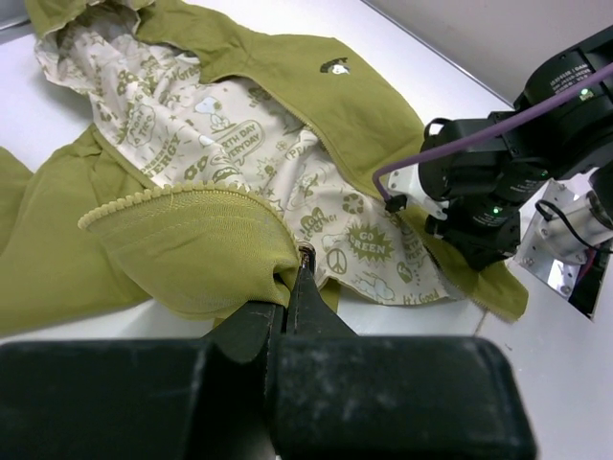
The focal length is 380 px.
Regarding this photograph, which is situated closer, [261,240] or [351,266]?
[261,240]

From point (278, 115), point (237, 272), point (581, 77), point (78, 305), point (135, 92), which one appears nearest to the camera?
point (237, 272)

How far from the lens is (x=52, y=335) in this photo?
0.341m

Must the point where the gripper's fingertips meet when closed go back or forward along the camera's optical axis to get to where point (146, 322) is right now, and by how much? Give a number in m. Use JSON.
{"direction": "forward", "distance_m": 0.217}

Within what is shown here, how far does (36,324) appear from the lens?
1.109 feet

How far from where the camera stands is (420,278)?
18.04 inches

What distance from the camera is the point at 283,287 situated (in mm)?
119

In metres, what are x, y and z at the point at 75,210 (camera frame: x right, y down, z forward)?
(-0.231, -0.020, 0.367)

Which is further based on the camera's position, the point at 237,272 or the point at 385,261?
the point at 385,261

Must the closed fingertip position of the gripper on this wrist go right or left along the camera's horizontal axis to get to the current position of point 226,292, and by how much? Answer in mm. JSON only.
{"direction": "left", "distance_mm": 19}

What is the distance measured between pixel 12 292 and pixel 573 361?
61.3cm

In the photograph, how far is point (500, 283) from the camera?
1.558 ft

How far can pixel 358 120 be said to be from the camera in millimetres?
528

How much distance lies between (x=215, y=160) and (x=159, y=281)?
300mm

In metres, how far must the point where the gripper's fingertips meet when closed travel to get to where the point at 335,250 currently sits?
0.309

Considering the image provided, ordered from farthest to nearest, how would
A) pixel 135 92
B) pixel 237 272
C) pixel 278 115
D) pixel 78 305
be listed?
1. pixel 278 115
2. pixel 135 92
3. pixel 78 305
4. pixel 237 272

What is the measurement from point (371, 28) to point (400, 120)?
30.4 cm

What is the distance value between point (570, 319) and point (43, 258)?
24.23 inches

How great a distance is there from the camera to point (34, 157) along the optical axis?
417 mm

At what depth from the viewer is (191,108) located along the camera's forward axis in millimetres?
470

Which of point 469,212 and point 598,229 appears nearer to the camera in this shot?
point 469,212

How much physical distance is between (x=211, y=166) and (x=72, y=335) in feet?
0.695

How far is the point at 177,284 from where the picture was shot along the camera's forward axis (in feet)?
0.408

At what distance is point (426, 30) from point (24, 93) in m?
0.700

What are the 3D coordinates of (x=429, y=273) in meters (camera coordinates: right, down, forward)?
(0.146, 0.053, 0.457)

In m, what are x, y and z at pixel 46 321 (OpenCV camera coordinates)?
(-0.241, 0.083, 0.340)

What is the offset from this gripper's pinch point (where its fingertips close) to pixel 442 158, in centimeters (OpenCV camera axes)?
(11.6, -7.8, 15.9)
